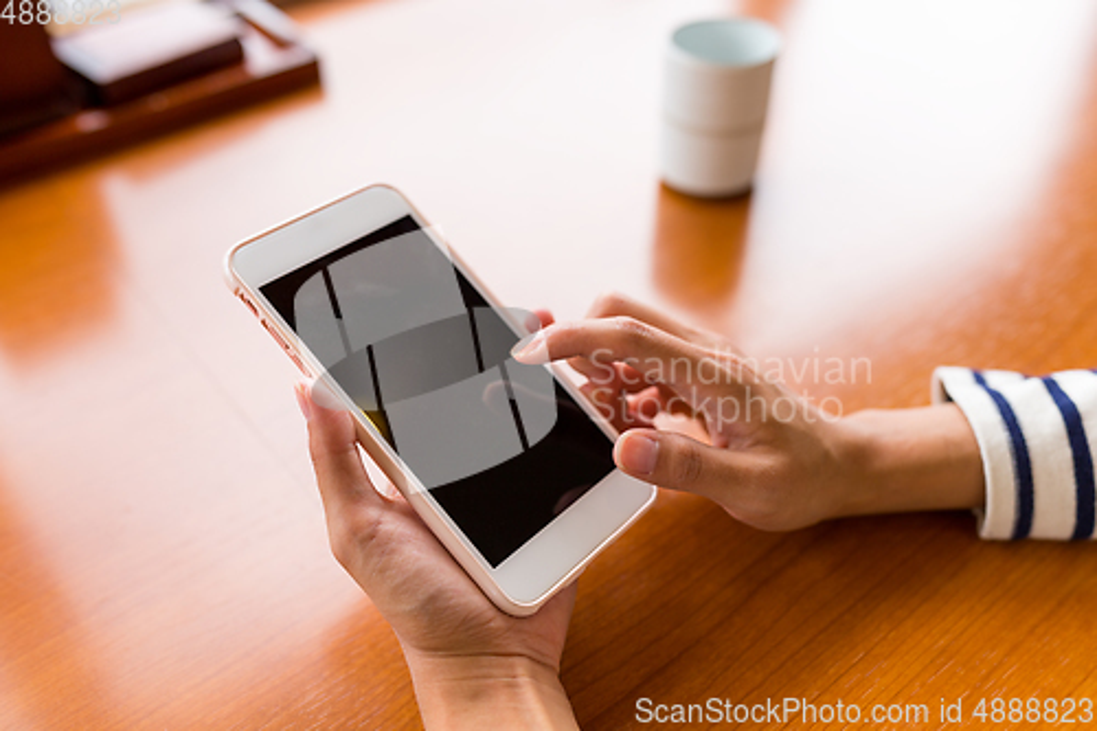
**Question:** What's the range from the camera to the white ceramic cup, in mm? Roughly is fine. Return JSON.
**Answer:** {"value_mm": 680}

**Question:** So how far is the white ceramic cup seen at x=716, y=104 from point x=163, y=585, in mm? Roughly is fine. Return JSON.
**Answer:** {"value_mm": 363}

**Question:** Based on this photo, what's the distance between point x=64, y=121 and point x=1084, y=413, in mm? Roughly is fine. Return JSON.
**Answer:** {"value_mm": 549}

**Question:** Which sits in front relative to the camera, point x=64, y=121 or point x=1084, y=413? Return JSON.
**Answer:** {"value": "point x=1084, y=413"}

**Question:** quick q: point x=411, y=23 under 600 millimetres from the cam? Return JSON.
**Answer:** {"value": false}

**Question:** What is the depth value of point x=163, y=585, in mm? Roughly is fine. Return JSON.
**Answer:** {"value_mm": 524}

